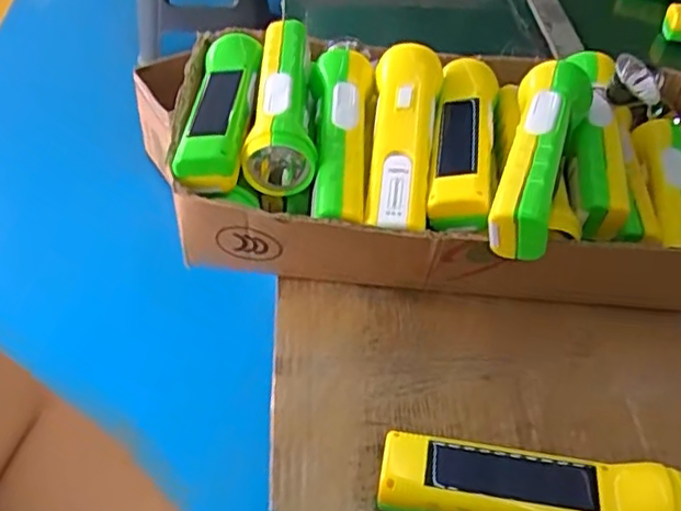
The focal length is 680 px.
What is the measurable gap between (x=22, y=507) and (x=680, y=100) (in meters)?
0.59

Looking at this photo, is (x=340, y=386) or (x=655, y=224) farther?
(x=655, y=224)

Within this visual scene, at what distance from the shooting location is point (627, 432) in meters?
0.45

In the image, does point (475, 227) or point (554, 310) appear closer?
point (475, 227)

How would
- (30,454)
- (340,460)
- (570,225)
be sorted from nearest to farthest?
1. (30,454)
2. (340,460)
3. (570,225)

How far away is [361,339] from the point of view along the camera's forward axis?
1.567 ft

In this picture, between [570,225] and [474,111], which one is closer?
[570,225]

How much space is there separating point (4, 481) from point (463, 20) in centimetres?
68.8

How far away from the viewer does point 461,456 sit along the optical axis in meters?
0.39

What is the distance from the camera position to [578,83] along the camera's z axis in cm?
51.8

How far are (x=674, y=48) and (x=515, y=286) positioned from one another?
521 mm

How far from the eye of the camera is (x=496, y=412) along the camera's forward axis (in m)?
0.44

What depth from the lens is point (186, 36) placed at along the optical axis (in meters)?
1.63

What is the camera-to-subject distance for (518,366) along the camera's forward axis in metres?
0.47

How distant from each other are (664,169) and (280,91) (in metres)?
0.31

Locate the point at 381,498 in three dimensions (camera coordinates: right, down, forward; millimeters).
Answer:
(22, 134, 378)

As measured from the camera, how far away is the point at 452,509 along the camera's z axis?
37.2 cm

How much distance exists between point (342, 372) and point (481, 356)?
0.10 m

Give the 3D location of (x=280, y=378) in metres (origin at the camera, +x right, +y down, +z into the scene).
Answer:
(-0.040, 0.081, 0.448)

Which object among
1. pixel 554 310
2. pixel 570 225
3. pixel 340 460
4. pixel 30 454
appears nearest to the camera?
pixel 30 454

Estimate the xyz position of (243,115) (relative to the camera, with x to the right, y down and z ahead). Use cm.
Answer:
(-7.1, -10.3, 50.1)

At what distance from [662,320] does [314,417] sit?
10.79 inches

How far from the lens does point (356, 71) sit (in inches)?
20.43
